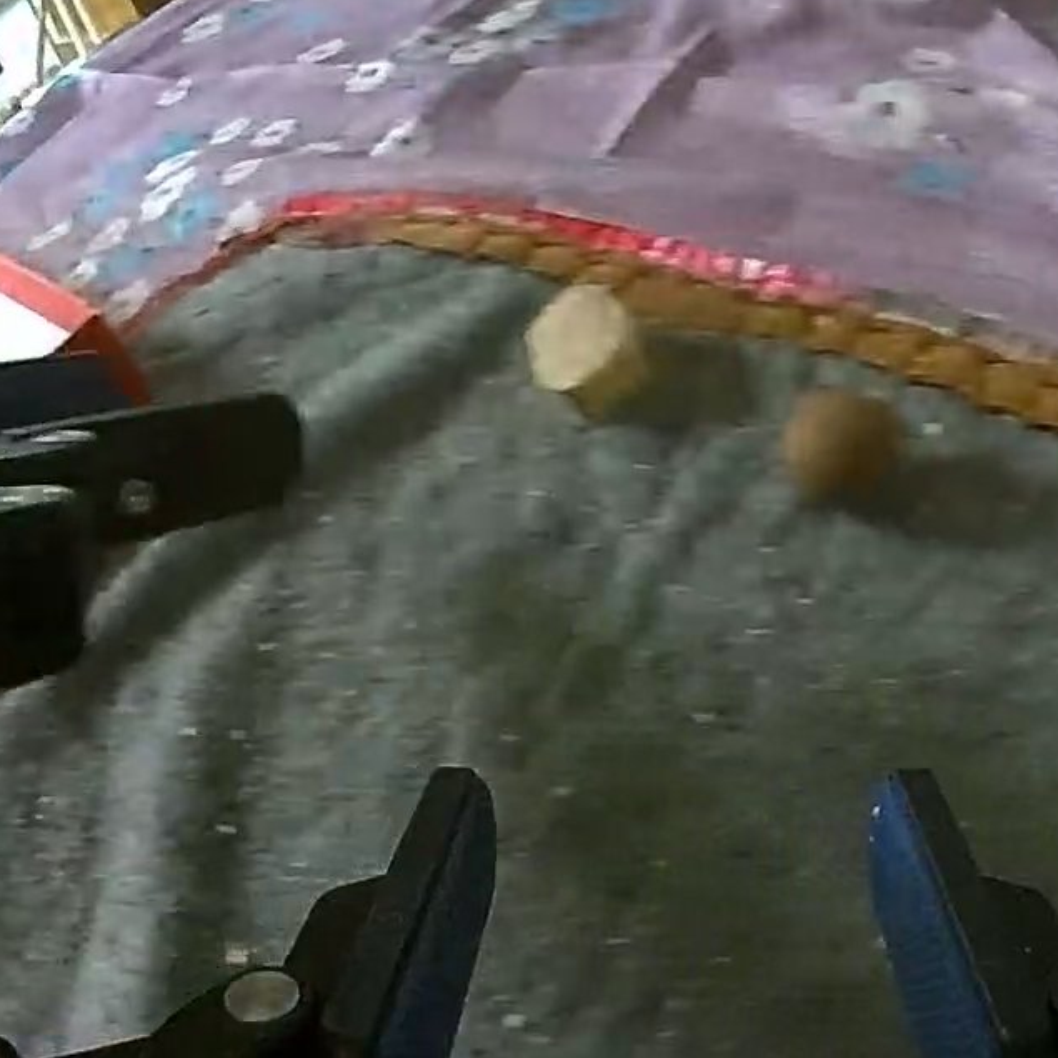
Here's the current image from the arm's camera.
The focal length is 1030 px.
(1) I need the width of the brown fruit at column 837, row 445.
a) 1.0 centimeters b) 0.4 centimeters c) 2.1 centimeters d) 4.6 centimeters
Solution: c) 2.1 centimeters
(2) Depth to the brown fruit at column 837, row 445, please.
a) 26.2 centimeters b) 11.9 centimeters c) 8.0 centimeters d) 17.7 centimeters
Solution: d) 17.7 centimeters
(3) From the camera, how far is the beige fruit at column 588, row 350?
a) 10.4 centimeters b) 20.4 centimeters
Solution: b) 20.4 centimeters
